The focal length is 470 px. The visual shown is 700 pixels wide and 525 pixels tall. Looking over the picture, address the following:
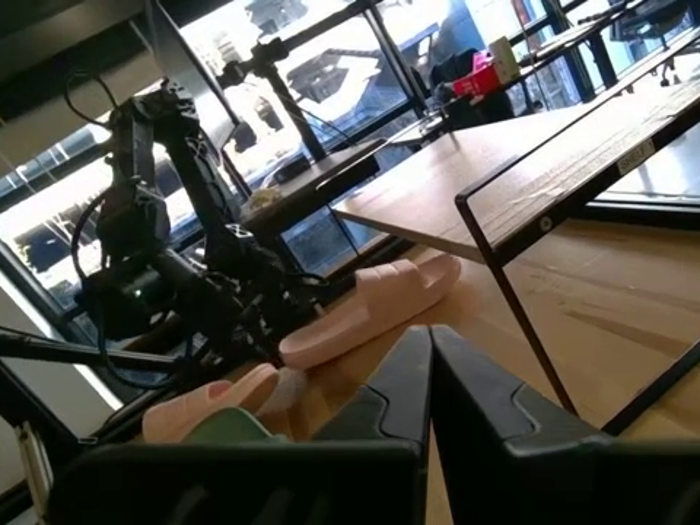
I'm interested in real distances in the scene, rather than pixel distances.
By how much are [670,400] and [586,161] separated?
0.153 metres

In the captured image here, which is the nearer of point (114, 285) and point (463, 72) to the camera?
point (114, 285)

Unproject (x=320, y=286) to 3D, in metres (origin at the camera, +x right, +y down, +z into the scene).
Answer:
(-0.047, 0.039, 0.782)

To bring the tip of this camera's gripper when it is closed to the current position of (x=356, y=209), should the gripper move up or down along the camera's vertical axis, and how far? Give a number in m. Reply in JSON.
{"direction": "up", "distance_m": 0.075}

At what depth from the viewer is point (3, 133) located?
331.6cm

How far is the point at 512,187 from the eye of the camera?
281mm

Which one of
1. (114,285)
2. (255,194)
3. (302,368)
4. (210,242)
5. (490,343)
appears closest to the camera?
(490,343)

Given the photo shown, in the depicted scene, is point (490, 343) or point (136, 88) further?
point (136, 88)

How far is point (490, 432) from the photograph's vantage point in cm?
6.0

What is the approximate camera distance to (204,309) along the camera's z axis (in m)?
0.566

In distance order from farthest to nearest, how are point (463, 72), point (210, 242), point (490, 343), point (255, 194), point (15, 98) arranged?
point (15, 98) → point (463, 72) → point (255, 194) → point (210, 242) → point (490, 343)

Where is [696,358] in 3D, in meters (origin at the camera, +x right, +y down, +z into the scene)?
(0.221, 0.061, 0.283)

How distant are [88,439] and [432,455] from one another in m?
0.638

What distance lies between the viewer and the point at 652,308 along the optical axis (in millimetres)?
345

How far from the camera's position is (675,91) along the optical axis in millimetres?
279

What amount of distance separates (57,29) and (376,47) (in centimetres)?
212.5

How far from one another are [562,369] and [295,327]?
461 millimetres

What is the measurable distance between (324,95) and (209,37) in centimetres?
89.7

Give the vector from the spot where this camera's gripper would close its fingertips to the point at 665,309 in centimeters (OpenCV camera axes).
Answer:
(21.9, 1.7, 22.8)

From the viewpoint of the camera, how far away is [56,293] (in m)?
3.556

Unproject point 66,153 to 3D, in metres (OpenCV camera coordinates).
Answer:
(-1.953, -0.752, 3.418)

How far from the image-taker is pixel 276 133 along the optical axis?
311.1 cm

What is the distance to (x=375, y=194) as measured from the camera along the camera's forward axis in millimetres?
520

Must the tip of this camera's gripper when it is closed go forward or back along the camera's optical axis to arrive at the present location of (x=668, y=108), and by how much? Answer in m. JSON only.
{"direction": "forward", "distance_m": 0.156}

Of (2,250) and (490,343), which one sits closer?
(490,343)

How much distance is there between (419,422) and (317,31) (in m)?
3.707

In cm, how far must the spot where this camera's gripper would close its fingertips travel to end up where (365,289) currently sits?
44.0
